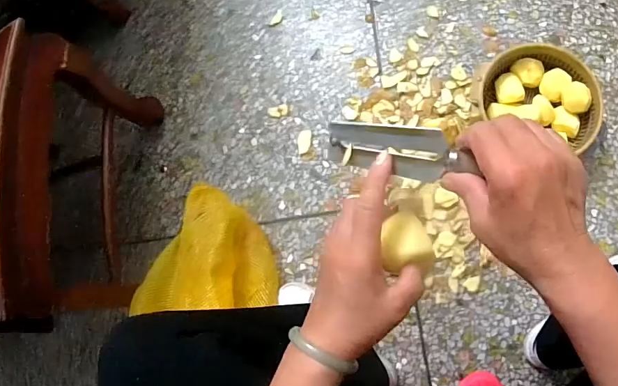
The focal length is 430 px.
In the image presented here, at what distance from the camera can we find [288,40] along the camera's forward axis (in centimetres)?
82.4

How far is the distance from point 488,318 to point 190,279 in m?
0.483

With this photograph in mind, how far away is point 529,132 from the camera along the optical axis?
24.9 centimetres

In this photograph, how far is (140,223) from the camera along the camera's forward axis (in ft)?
2.830

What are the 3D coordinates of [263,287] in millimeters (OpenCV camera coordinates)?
(-80, 155, 697)

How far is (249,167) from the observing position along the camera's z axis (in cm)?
79.8

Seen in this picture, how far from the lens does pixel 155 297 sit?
0.680 metres

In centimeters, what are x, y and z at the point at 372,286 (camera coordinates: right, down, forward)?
(4.4, 6.7, 29.9)

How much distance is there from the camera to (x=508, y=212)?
0.236m

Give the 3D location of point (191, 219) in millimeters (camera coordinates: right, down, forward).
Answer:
(-201, 45, 704)

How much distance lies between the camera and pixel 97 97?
29.32 inches

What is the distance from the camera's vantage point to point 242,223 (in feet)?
2.454

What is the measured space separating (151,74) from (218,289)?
55.0 cm

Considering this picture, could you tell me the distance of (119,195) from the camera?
2.929 feet

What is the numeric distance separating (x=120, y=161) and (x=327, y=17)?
54.9 centimetres
